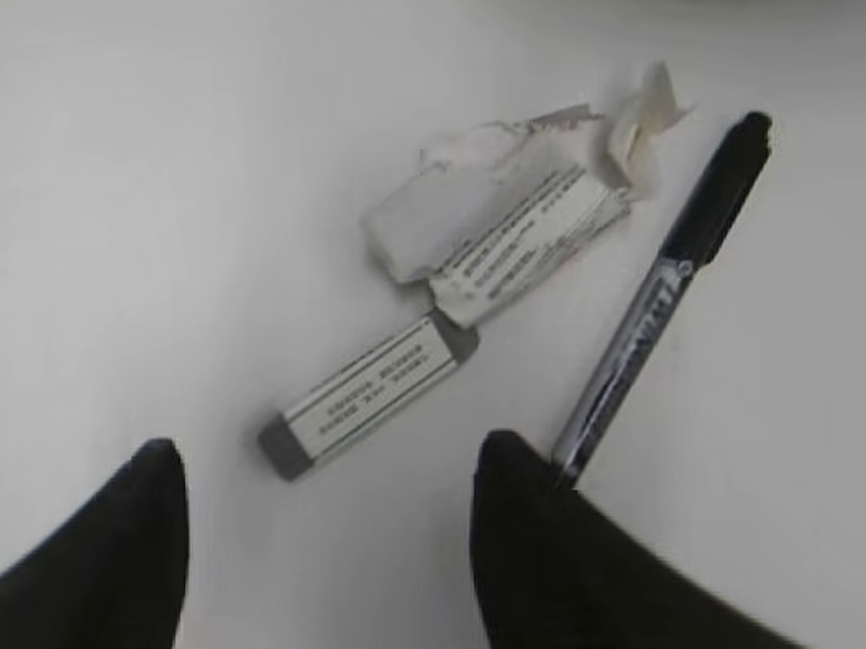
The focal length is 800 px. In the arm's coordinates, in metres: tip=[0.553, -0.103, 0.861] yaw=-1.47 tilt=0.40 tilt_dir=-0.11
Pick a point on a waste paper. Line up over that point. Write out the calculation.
Waste paper: at (505, 212)
Spot straight below the gripper: (302, 420)
Gap right in the picture ~ 0.048 m
Gap up in the picture ~ 0.050 m
Picture right, in the arm's axes = (cos(yaw), sin(yaw)) = (cos(-1.47), sin(-1.47)) = (0.101, -0.995)
Picture up, in the arm's axes = (-sin(yaw), cos(yaw)) = (0.995, 0.101)
Move = gap right * picture right + gap up * picture up = 0.048 * (0.101, -0.995) + 0.050 * (0.995, 0.101) = (0.055, -0.043) m
Goal = tip + move = (0.553, -0.103) + (0.055, -0.043) = (0.608, -0.146) m
Distance to move = sqrt(0.055**2 + (-0.043)**2) = 0.070 m
Lined up before the move (within 0.02 m)? 0.070 >= 0.02, so no
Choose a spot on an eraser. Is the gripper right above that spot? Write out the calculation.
Eraser: at (366, 395)
Spot straight below the gripper: (302, 420)
Gap right in the picture ~ 0.016 m
Gap up in the picture ~ 0.005 m
Picture right, in the arm's axes = (cos(yaw), sin(yaw)) = (cos(-1.47), sin(-1.47)) = (0.101, -0.995)
Picture up, in the arm's axes = (-sin(yaw), cos(yaw)) = (0.995, 0.101)
Move = gap right * picture right + gap up * picture up = 0.016 * (0.101, -0.995) + 0.005 * (0.995, 0.101) = (0.007, -0.015) m
Goal = tip + move = (0.553, -0.103) + (0.007, -0.015) = (0.560, -0.118) m
Distance to move = sqrt(0.007**2 + (-0.015)**2) = 0.017 m
Lined up (within 0.02 m)? 0.017 < 0.02, so yes
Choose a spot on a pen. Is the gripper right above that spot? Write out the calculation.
Pen: at (661, 294)
Spot straight below the gripper: (302, 420)
Gap right in the picture ~ 0.098 m
Gap up in the picture ~ 0.031 m
Picture right, in the arm's axes = (cos(yaw), sin(yaw)) = (cos(-1.47), sin(-1.47)) = (0.101, -0.995)
Picture up, in the arm's axes = (-sin(yaw), cos(yaw)) = (0.995, 0.101)
Move = gap right * picture right + gap up * picture up = 0.098 * (0.101, -0.995) + 0.031 * (0.995, 0.101) = (0.041, -0.094) m
Goal = tip + move = (0.553, -0.103) + (0.041, -0.094) = (0.594, -0.197) m
Distance to move = sqrt(0.041**2 + (-0.094)**2) = 0.103 m
Lined up (within 0.02 m)? 0.103 >= 0.02, so no
